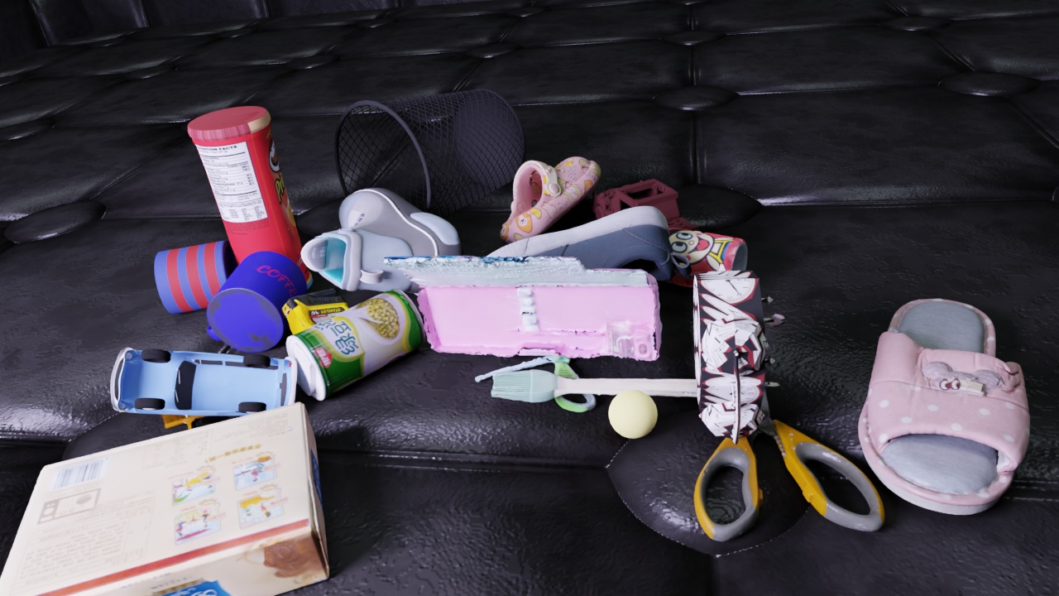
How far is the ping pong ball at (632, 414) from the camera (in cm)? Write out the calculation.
Edges: (608, 414), (658, 414)
Actual size across the line of sight ≈ 4.1 cm
Size in pixels = 658 - 608 = 50 px
Focal length ≈ 760 px
Depth = focal length · actual size / size in pixels = 760 · 4.1 / 50 = 62.3 cm
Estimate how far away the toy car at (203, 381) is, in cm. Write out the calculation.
Edges: (110, 379), (295, 389)
Actual size across the line of sight ≈ 16.7 cm
Size in pixels = √((295 - 110)² + (389 - 379)²) = 185 px
Depth = focal length · actual size / size in pixels = 760 · 16.7 / 185 = 68.6 cm
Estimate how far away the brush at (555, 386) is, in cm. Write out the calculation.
Edges: (492, 386), (697, 386)
Actual size across the line of sight ≈ 18.1 cm
Size in pixels = 697 - 492 = 205 px
Depth = focal length · actual size / size in pixels = 760 · 18.1 / 205 = 67.1 cm
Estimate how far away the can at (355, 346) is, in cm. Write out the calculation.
Edges: (298, 377), (420, 314)
Actual size across the line of sight ≈ 13.5 cm
Size in pixels = √((420 - 298)² + (377 - 314)²) = 137 px
Depth = focal length · actual size / size in pixels = 760 · 13.5 / 137 = 74.9 cm
